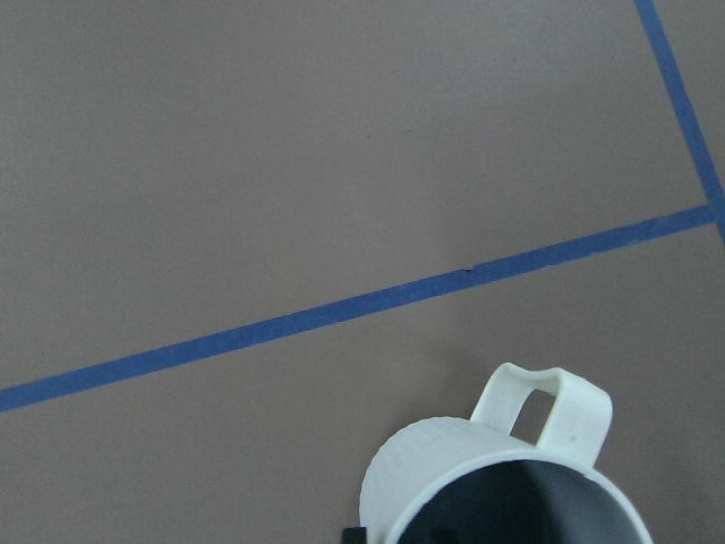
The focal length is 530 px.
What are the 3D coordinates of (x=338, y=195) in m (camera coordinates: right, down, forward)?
(-0.012, -0.039, 0.261)

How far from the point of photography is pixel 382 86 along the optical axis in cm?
27.1

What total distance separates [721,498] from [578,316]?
0.347 ft

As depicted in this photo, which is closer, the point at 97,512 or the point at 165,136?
the point at 97,512

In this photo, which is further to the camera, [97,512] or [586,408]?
[97,512]

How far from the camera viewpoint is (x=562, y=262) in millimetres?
259

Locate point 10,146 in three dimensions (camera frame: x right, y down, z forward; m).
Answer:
(-0.174, -0.064, 0.260)

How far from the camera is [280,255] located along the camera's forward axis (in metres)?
0.256

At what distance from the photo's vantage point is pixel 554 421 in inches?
7.44

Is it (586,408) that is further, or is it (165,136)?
(165,136)

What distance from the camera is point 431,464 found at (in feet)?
0.609

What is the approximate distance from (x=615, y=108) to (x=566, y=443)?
17.9 cm

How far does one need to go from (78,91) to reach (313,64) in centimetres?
11.9

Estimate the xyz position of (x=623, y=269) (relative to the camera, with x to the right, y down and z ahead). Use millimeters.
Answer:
(129, -3, 260)

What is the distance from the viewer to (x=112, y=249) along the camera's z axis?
253 mm

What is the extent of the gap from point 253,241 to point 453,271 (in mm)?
99

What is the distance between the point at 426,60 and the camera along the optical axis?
27.4cm

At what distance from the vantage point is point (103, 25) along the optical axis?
0.271m

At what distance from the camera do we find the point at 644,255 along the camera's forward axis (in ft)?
0.857

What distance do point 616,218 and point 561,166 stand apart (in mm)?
38

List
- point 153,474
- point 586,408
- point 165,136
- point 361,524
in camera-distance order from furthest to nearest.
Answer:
1. point 165,136
2. point 153,474
3. point 361,524
4. point 586,408

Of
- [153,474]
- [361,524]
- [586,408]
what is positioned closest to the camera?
[586,408]
